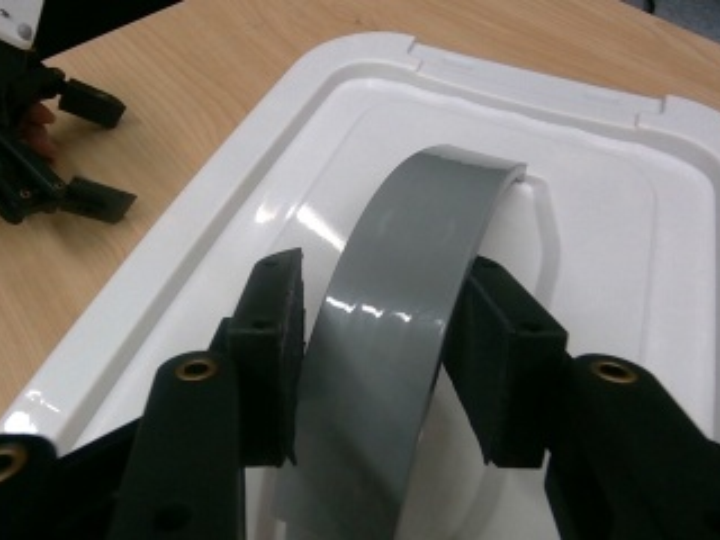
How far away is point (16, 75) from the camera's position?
0.794 feet

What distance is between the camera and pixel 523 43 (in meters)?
0.42

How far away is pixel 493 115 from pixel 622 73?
279 mm

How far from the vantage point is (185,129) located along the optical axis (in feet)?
1.17

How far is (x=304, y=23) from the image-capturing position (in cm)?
43.5

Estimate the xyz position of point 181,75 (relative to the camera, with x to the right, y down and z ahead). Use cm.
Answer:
(-14.7, -16.0, 39.0)

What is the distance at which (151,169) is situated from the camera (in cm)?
33.4

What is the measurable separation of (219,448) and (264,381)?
0.77 inches

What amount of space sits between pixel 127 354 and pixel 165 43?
0.37 metres

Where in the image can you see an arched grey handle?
[412,259]

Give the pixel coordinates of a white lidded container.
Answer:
(637, 226)

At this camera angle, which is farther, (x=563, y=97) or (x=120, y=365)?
(x=563, y=97)

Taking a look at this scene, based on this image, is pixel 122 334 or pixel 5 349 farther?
pixel 5 349

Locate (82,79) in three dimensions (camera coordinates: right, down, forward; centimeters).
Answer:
(-23.0, -15.7, 38.6)

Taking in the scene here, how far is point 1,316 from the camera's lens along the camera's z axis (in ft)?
0.88

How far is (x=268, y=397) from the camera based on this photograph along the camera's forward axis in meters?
0.07

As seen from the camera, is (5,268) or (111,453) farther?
(5,268)

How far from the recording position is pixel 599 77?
39.9 cm

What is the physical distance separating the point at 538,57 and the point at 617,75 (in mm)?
62
